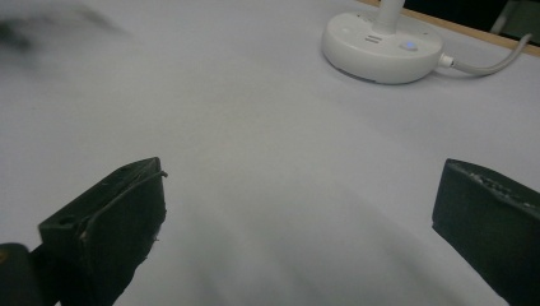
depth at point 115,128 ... 20.8 centimetres.
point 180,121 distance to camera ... 21.6 centimetres.
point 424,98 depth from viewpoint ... 25.0 centimetres.
